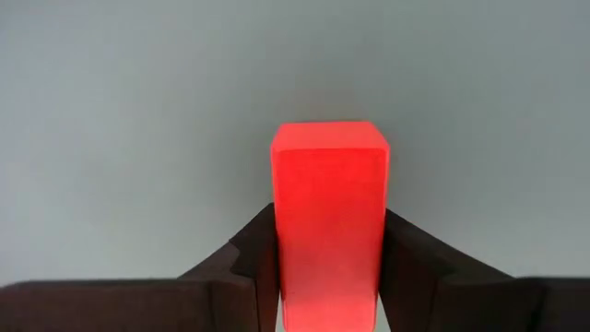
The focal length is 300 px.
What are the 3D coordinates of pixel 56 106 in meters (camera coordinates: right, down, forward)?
(-0.080, -0.021, 0.098)

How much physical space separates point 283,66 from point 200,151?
0.131ft

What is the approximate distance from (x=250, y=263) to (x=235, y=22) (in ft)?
0.218

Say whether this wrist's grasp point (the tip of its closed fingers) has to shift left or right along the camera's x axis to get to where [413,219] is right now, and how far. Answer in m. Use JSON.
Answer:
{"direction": "right", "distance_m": 0.032}

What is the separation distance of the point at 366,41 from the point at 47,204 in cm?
12.8

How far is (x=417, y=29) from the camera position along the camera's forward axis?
0.273ft

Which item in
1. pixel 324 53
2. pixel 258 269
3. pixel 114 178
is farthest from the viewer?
pixel 114 178

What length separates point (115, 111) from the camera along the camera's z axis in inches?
3.86

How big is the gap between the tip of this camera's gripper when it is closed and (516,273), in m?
0.077

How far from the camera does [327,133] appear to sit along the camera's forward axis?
3.24 inches

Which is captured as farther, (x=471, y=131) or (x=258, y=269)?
(x=471, y=131)

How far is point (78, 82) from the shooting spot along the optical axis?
0.311 feet

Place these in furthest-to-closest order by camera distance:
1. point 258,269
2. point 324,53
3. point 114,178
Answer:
point 114,178 → point 324,53 → point 258,269

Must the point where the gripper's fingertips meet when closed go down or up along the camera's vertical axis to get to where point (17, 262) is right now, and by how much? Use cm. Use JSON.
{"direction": "down", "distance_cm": 2.0}

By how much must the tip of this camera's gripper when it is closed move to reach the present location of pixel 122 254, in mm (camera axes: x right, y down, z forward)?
(-81, 15, 10)

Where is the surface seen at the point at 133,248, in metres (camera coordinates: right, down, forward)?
(-0.066, 0.032, 0.118)

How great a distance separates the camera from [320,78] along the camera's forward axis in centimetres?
9.0

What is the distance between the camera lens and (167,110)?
9.7 cm

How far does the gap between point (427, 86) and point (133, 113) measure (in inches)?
3.70

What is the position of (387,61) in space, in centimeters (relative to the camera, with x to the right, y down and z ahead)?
(2.6, -3.1, 8.7)

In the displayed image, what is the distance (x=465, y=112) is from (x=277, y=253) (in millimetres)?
71

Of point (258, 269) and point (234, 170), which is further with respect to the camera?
point (234, 170)

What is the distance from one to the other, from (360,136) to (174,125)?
61mm

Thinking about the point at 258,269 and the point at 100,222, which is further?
the point at 100,222

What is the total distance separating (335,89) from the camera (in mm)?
91

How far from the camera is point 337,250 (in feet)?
0.259

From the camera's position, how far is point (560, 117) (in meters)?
0.090
